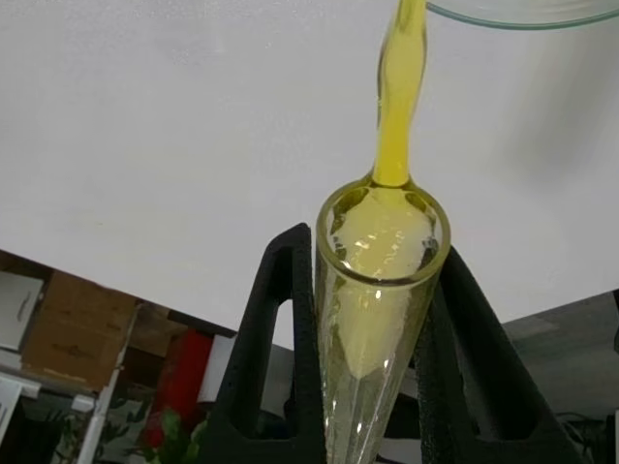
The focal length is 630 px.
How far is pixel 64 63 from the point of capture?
0.850 feet

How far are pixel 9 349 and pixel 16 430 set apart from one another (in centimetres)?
69.8

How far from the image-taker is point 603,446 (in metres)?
3.117

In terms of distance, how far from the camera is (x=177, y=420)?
2687 mm

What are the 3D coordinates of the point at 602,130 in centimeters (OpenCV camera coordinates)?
(10.7, -3.7, 23.1)

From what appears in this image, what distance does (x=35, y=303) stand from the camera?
2447mm

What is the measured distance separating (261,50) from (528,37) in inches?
3.61

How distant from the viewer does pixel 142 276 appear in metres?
0.454

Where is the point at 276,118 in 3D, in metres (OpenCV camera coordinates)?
(-0.014, -0.047, 0.263)

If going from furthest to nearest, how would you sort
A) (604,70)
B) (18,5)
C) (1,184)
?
(1,184)
(18,5)
(604,70)

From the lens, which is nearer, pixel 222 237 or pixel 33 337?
pixel 222 237

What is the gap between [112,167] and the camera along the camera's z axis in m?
0.323

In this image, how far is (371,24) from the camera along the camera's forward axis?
21.1 centimetres

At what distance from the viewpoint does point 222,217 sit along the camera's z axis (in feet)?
1.138

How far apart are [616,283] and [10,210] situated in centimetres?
36.0

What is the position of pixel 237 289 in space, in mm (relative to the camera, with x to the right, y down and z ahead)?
(-50, 40, 436)

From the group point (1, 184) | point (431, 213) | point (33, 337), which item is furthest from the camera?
point (33, 337)

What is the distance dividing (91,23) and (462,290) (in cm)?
18.9

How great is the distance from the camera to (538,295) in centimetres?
35.5

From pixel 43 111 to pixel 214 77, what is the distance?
97 mm

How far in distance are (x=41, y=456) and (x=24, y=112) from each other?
2931mm

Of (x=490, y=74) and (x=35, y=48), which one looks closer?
(x=490, y=74)

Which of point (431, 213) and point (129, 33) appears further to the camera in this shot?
point (129, 33)
